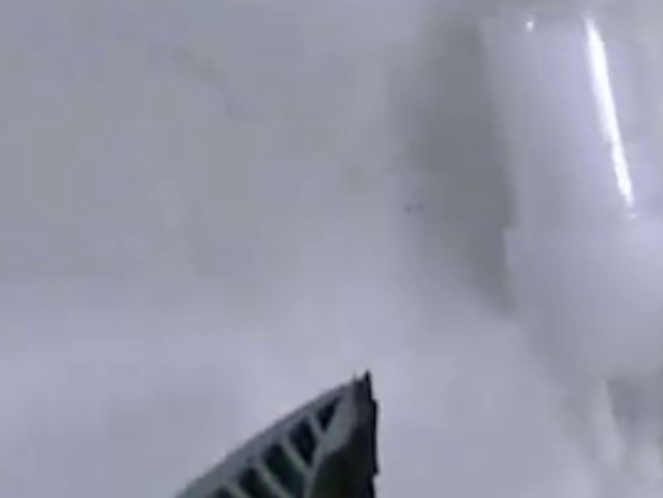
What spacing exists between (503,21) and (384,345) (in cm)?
4.4

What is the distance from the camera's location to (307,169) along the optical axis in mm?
142

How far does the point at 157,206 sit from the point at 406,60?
0.036 metres

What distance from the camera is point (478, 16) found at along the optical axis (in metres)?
0.140

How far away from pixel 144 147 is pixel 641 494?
80 mm

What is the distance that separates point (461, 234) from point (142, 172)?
0.041 metres

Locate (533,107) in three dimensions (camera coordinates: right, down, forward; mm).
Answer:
(26, -18, 141)

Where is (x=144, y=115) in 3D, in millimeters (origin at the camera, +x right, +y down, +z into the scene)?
(-23, -16, 140)

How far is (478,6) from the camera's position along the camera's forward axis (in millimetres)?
139

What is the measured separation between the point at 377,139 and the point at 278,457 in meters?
0.045

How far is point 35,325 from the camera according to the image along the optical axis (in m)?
0.144

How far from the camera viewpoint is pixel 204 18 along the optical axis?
13.9 cm

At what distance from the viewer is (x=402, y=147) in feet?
0.464

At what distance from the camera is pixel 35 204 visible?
0.465 ft

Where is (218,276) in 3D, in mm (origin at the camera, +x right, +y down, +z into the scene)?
(-14, 3, 143)

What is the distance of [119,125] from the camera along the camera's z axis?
0.461 ft

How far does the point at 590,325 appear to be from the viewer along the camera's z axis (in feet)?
0.469

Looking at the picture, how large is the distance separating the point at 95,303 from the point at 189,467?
24 millimetres
